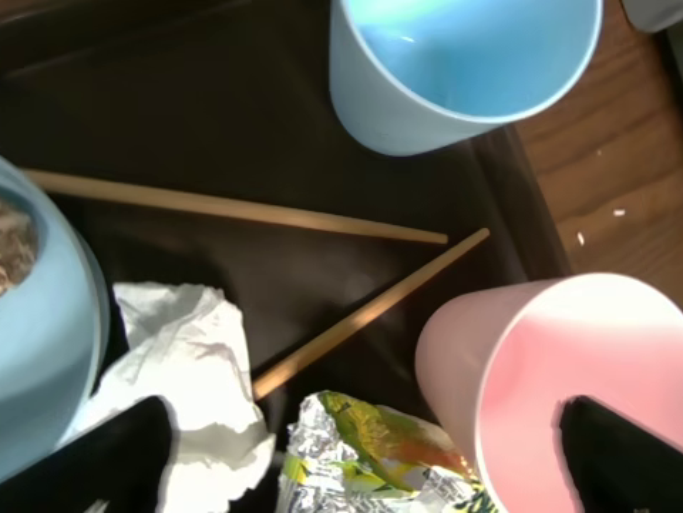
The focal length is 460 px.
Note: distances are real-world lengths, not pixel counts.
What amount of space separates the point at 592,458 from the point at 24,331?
0.18 meters

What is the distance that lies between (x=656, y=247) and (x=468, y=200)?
0.350 feet

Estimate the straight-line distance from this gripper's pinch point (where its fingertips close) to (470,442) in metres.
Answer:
0.04

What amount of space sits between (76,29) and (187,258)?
9.9 cm

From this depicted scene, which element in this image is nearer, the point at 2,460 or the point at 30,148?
the point at 2,460

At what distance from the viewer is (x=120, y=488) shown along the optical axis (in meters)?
0.08

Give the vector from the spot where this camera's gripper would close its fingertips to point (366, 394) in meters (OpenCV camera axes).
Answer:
(0.006, 0.025, 0.103)

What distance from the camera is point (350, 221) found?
19.7cm

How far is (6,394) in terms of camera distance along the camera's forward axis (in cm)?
17.1

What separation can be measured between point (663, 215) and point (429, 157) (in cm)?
13.1

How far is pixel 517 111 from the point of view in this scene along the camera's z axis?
0.411ft

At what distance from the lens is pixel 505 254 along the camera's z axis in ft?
0.69

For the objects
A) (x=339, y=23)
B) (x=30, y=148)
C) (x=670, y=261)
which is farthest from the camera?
(x=670, y=261)

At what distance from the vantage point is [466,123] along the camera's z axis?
12.1 cm

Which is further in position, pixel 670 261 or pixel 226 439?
pixel 670 261

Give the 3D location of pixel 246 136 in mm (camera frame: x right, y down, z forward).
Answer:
(-39, -50, 193)

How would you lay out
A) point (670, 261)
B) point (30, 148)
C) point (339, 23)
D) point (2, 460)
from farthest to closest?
point (670, 261) > point (30, 148) > point (2, 460) > point (339, 23)

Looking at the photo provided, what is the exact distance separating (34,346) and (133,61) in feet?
0.38

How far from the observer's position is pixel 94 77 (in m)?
0.18

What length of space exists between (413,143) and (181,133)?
0.09m

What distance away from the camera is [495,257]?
0.21m

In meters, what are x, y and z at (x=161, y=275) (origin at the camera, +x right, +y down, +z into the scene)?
(-0.071, 0.008, 0.187)

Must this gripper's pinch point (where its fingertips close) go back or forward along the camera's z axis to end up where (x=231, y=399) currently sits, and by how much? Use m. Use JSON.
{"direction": "forward", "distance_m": 0.074}

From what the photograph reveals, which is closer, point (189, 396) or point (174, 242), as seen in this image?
point (189, 396)

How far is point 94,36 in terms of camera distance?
186mm

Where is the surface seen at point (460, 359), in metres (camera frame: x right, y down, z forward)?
(0.036, 0.031, 0.138)

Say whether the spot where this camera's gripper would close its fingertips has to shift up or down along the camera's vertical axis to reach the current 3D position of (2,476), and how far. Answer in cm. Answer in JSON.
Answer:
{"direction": "down", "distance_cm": 3.4}
